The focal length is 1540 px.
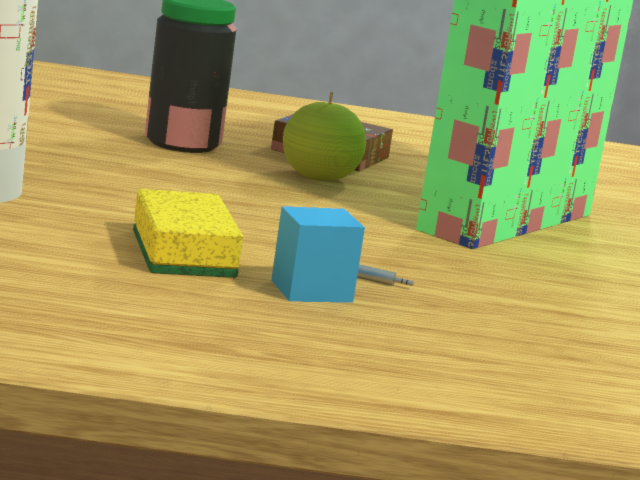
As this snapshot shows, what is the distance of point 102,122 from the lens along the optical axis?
4.530 ft

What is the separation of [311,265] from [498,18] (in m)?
0.258

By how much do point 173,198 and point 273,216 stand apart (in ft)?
0.406

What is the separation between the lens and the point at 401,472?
0.827m

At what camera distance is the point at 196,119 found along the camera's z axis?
4.290 feet

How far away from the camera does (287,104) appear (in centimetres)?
156.2

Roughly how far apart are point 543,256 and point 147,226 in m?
0.322

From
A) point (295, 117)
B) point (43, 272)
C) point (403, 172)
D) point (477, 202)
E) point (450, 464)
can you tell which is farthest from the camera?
point (403, 172)

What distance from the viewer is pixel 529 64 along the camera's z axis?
1.150 m

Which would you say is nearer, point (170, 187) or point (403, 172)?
point (170, 187)

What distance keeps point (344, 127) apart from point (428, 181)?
4.54 inches

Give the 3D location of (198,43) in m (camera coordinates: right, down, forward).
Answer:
(-0.102, -0.165, 1.287)

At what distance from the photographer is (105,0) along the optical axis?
440.8 cm

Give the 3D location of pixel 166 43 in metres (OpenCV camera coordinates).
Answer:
(-0.129, -0.166, 1.294)

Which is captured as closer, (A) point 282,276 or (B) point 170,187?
(A) point 282,276

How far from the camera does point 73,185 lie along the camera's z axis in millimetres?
1178

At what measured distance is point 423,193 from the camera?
46.60 inches
